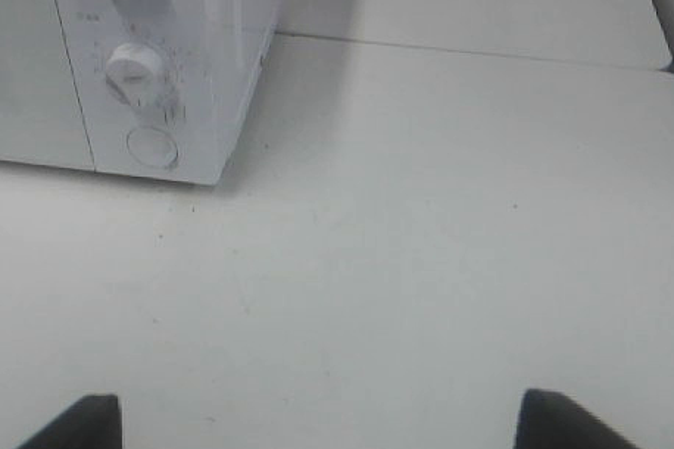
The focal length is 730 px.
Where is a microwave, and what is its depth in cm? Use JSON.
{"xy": [100, 50], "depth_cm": 46.9}
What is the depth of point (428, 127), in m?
0.626
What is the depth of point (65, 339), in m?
0.464
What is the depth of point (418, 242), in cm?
53.2
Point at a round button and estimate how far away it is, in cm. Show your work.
Position in the image: (152, 146)
Edge pixels: (128, 148), (177, 148)
Apparent size = 177 - 128 = 49 px
Actual size: about 3.6 cm
Depth = focal length * actual size / apparent size = 730 * 3.6 / 49 = 53.6 cm
